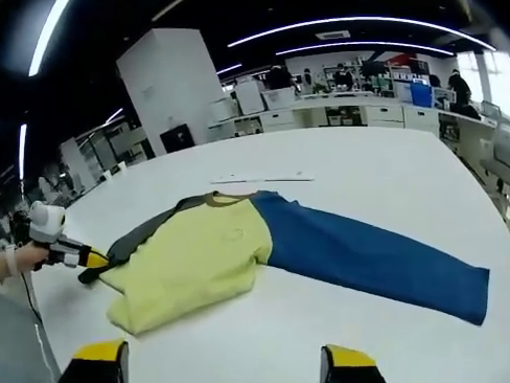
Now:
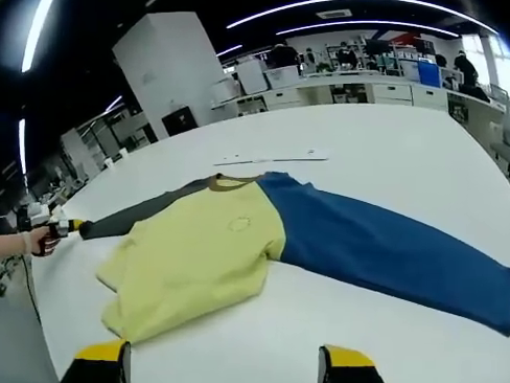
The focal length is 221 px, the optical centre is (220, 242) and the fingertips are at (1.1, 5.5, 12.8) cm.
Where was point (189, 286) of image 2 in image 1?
[187, 285]
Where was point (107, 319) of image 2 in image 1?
[111, 314]
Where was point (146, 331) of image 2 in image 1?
[148, 323]
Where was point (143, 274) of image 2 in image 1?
[147, 276]
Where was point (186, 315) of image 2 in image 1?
[184, 308]
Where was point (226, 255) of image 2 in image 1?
[220, 260]
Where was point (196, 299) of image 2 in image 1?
[194, 296]
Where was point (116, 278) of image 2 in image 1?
[120, 280]
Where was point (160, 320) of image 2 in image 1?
[161, 313]
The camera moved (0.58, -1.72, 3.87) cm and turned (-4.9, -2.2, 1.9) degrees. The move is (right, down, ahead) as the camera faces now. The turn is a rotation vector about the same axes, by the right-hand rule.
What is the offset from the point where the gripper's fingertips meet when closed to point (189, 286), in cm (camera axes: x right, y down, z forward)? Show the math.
In image 1: (187, 285)
Lens distortion: small
Corrected for the turn = (187, 285) rotated by (4.9, 2.2, -1.9) degrees = (197, 266)
Shift in y = 266 - 286 = -20 px
Pixels from centre = 266 - 242 = 24 px
Depth = (focal length * move down - pixels from centre * move ahead) / shift = (221 * (-1.72) - 24 * 3.87) / (-20) = (-380.12 - 92.88) / (-20) = -473 / (-20) = 23.6 cm
Right of the camera = (x - centre x) * depth / focal length = (189 - 220) * 23.6 / 221 = -3.3 cm
Down from the camera = (y - centre y) * depth / focal length = (286 - 242) * 23.6 / 221 = 4.7 cm
Offset = (right, down, depth) - fingertips = (-3.3, 4.7, 23.6) - (1.1, 5.5, 12.8) = (-4.4, -0.8, 10.8) cm
If I closed now, would that point be between the fingertips? no
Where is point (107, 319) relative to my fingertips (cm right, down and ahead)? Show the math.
In image 1: (111, 314)
Lens distortion: significant, but it mostly cancels in the depth
Corrected for the turn = (111, 314) rotated by (4.9, 2.2, -1.9) degrees = (126, 296)
Shift in y = 296 - 319 = -23 px
Pixels from centre = 296 - 242 = 54 px
Depth = (focal length * move down - pixels from centre * move ahead) / shift = (221 * (-1.72) - 54 * 3.87) / (-23) = (-380.12 - 208.98) / (-23) = -589.1 / (-23) = 25.6 cm
Right of the camera ≈ -15.3 cm
Down from the camera ≈ 10.3 cm
Offset = (right, down, depth) - fingertips = (-15.3, 10.3, 25.6) - (1.1, 5.5, 12.8) = (-16.4, 4.8, 12.8) cm
If I closed now, would that point be between the fingertips? no
